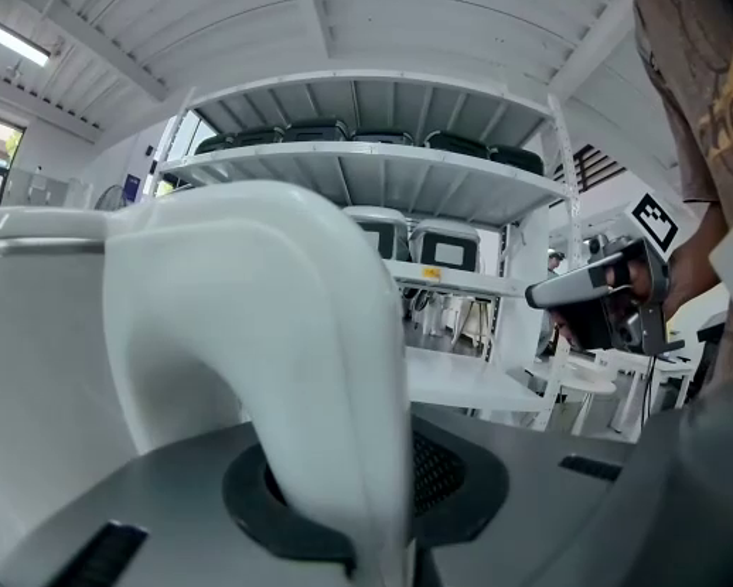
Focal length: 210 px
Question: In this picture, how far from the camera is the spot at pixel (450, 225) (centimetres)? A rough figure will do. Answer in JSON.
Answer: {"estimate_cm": 85}

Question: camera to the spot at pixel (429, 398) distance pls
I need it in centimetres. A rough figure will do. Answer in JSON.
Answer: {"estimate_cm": 68}

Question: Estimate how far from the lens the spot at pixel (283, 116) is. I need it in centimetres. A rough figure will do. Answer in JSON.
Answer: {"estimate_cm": 98}

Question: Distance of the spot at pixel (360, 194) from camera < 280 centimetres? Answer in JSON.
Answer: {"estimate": true}

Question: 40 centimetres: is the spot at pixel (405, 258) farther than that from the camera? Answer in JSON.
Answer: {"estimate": true}

